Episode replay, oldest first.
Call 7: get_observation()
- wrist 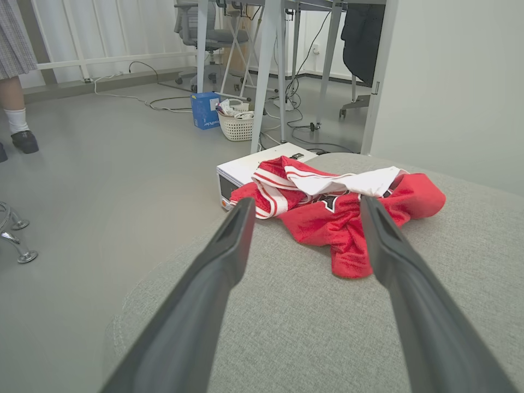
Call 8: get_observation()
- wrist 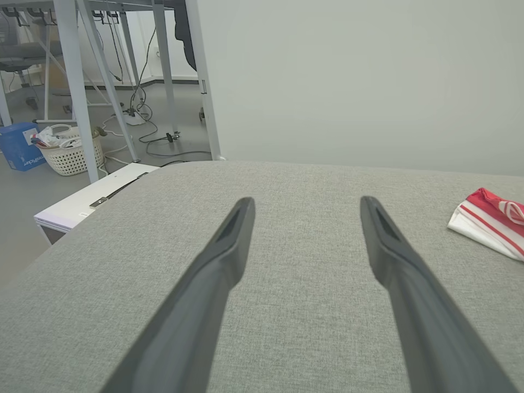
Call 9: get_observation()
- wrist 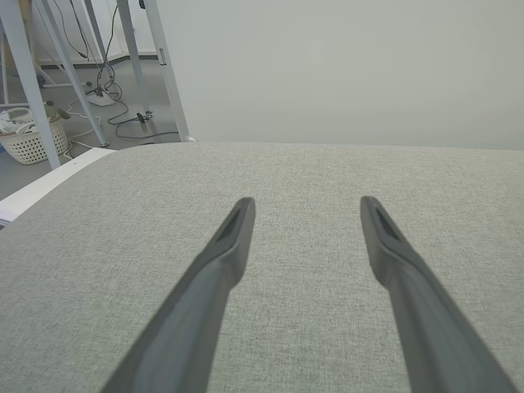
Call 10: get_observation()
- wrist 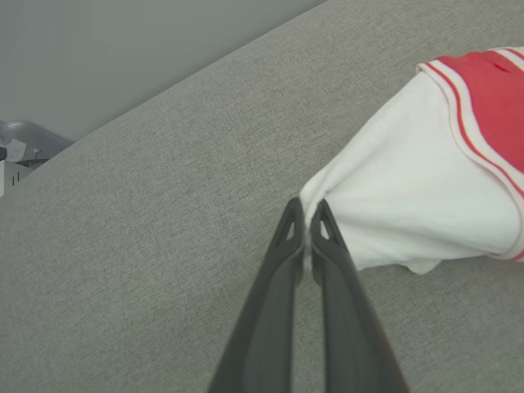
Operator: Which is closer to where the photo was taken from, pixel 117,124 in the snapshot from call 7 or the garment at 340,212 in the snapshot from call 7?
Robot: The garment at 340,212 in the snapshot from call 7.
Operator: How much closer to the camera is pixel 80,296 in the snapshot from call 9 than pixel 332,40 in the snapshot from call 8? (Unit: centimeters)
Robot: 32.5 cm.
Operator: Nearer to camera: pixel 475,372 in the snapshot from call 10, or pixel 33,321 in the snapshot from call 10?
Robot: Pixel 475,372 in the snapshot from call 10.
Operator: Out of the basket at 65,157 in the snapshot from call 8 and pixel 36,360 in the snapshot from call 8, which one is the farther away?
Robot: The basket at 65,157 in the snapshot from call 8.
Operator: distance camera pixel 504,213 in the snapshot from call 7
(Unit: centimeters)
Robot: 32.5 cm.
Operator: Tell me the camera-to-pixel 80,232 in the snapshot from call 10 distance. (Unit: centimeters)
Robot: 23.3 cm.
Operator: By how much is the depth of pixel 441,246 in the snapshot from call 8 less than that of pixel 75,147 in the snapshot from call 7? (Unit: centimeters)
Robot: 126.4 cm.
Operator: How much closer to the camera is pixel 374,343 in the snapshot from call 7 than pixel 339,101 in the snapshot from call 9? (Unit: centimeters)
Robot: 36.0 cm.
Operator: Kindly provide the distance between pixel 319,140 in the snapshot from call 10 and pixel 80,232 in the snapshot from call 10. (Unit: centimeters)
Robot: 20.6 cm.
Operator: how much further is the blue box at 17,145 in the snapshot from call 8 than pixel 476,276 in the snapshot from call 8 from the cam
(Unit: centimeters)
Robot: 108.7 cm.
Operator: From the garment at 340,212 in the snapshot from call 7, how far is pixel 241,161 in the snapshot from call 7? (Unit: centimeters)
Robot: 68.6 cm.
